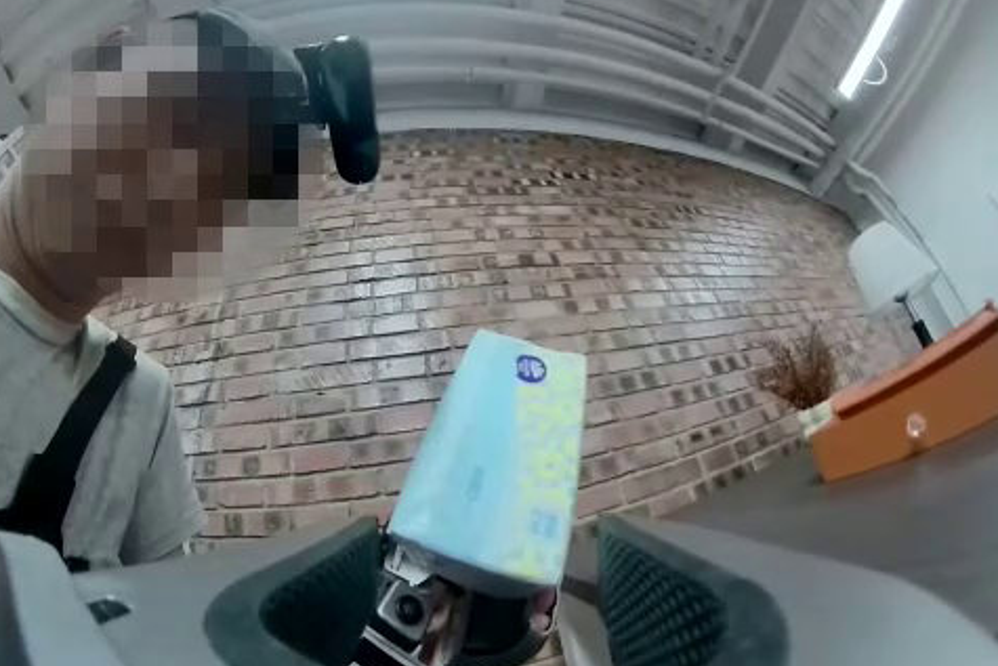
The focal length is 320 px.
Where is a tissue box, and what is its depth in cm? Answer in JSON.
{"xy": [484, 509], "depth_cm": 12.4}
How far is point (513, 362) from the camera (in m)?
0.18
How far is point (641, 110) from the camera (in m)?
1.56
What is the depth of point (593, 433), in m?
0.65
